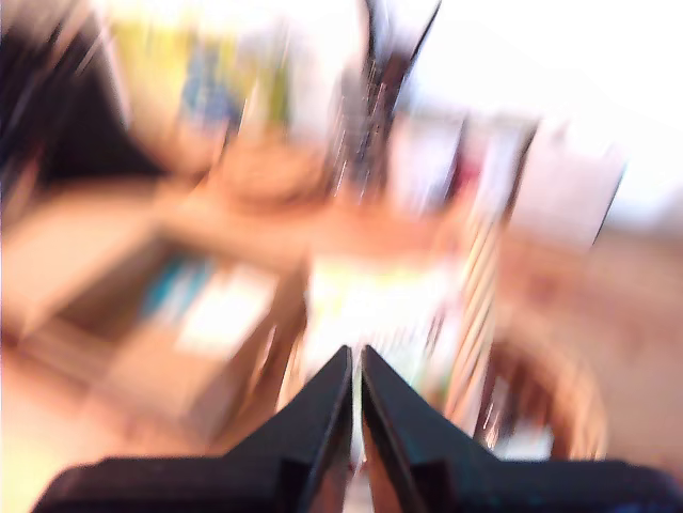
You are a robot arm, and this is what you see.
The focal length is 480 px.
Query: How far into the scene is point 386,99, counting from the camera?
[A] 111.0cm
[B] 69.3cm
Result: B
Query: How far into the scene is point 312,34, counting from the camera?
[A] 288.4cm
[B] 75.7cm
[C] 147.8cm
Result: B
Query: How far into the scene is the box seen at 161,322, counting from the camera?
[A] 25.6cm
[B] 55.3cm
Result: B
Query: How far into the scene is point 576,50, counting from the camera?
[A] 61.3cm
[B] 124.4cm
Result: A
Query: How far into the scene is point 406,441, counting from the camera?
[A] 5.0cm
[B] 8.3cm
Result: B
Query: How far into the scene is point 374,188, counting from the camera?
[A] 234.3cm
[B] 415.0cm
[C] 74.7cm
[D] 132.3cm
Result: C
